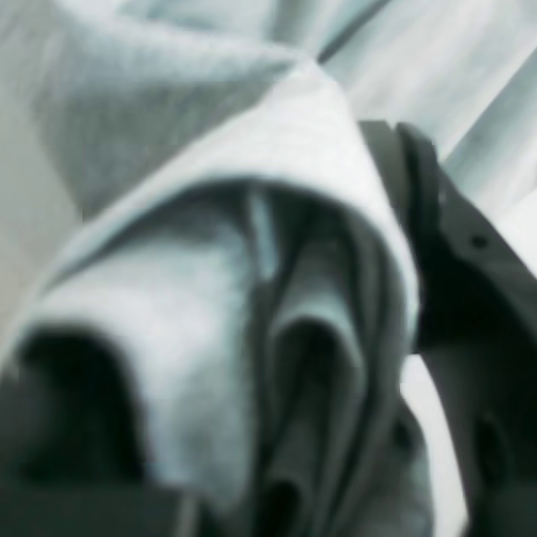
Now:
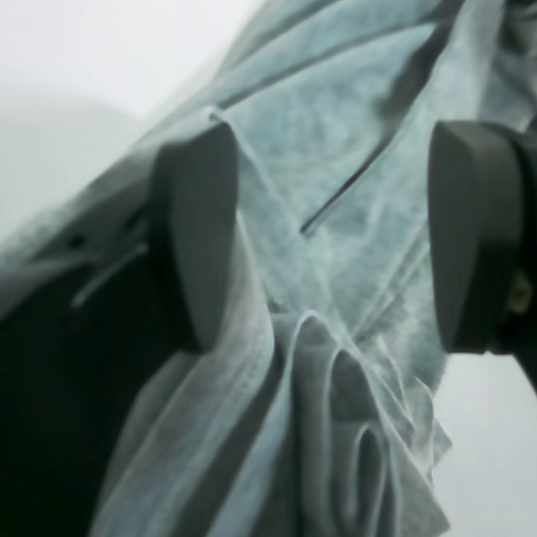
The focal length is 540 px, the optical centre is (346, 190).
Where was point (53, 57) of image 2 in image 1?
out of view
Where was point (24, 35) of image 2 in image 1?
out of view
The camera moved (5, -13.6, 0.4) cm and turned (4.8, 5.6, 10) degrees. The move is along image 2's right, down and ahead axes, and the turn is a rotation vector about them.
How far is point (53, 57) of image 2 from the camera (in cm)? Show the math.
In image 1: out of view, so can't triangulate
Depth by eye ≈ 17.6 cm
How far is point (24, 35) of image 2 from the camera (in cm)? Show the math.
In image 1: out of view, so can't triangulate
Depth by eye ≈ 17.2 cm
